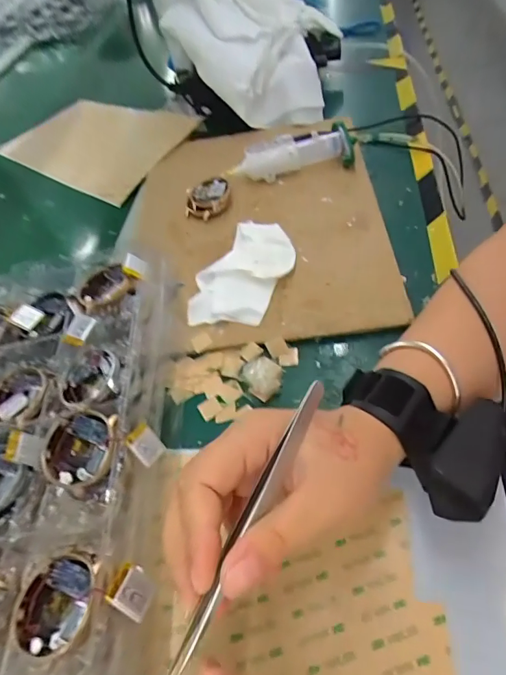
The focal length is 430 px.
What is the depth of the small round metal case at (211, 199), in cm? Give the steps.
Endpoints: (186, 199), (230, 199)
Physical size ≈ 4.6 cm
Size in pixels = 230 - 186 = 44 px
Distance from the camera = focal length × physical size / size in pixels = 430 × 4.6 / 44 = 45.0 cm
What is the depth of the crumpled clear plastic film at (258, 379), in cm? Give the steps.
Endpoints: (247, 362), (278, 392)
Physical size ≈ 3.3 cm
Size in pixels = √((278 - 247)² + (392 - 362)²) = 43 px
Distance from the camera = focal length × physical size / size in pixels = 430 × 3.3 / 43 = 33.0 cm
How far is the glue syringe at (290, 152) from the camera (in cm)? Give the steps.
Endpoints: (227, 173), (353, 149)
Physical size ≈ 14.1 cm
Size in pixels = √((353 - 227)² + (173 - 149)²) = 128 px
Distance from the camera = focal length × physical size / size in pixels = 430 × 14.1 / 128 = 47.4 cm
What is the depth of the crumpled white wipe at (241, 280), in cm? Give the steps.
Endpoints: (273, 223), (210, 325)
Physical size ≈ 10.6 cm
Size in pixels = √((273 - 210)² + (325 - 223)²) = 120 px
Distance from the camera = focal length × physical size / size in pixels = 430 × 10.6 / 120 = 38.0 cm
